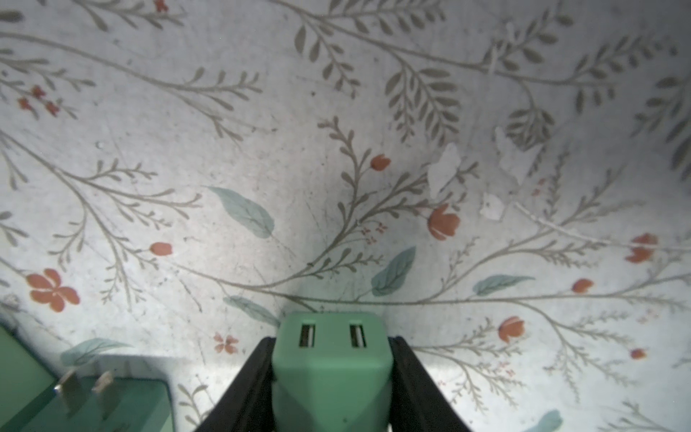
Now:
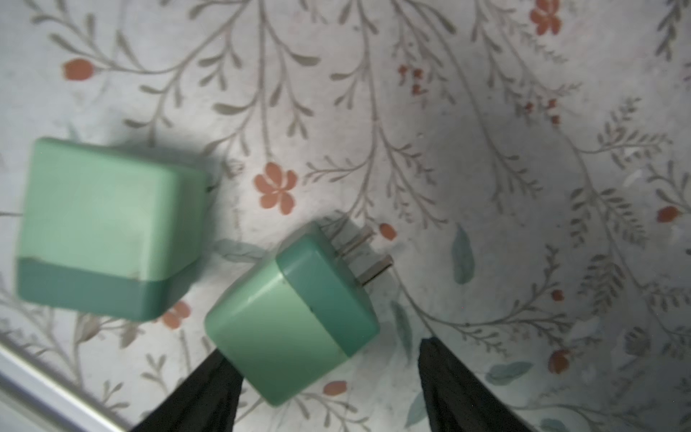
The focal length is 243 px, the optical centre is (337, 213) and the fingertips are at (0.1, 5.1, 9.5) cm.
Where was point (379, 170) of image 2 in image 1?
[101, 206]
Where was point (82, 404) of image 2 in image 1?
out of view
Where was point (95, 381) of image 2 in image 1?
out of view
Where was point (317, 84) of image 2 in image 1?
out of view
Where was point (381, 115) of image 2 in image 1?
[53, 161]
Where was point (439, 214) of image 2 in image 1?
[187, 195]
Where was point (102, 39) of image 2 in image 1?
out of view
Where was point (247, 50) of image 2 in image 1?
out of view
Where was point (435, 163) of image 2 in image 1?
[137, 156]
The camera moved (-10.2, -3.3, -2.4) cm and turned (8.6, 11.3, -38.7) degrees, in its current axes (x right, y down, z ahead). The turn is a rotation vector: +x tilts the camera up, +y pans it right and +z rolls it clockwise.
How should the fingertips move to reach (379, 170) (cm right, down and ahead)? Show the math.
In image 1: (101, 206)
Lens distortion: small
Corrected for the turn = (101, 206) rotated by (-8.6, -11.3, 38.7) degrees = (64, 52)
Disparity in x = 64 - 379 = -315 px
Pixels from centre = 64 - 337 = -273 px
Depth = (focal length * move right - pixels from centre * move ahead) / disparity = (243 * (-10.2) - (-273) * (-2.4)) / (-315) = (-2478.6 - 655.2) / (-315) = -3133.8 / (-315) = 9.9 cm
Right of the camera = (x - centre x) * depth / focal length = (379 - 337) * 9.9 / 243 = 1.7 cm
Down from the camera = (y - centre y) * depth / focal length = (170 - 213) * 9.9 / 243 = -1.8 cm
From the fingertips = (right, down, depth) - fingertips = (1.7, -1.8, 9.9) - (0.1, 5.1, 9.5) = (1.6, -6.9, 0.4) cm
Would closing now pinch that exact spot? no
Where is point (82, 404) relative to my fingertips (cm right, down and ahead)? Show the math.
In image 1: out of view, so can't triangulate
Depth: about 10.1 cm
Right of the camera: about -10.6 cm
Down from the camera: about 7.5 cm
From the fingertips = (right, down, depth) - fingertips = (-10.6, 7.5, 10.1) - (0.1, 5.1, 9.5) = (-10.7, 2.4, 0.6) cm
Would closing now pinch that exact spot? no
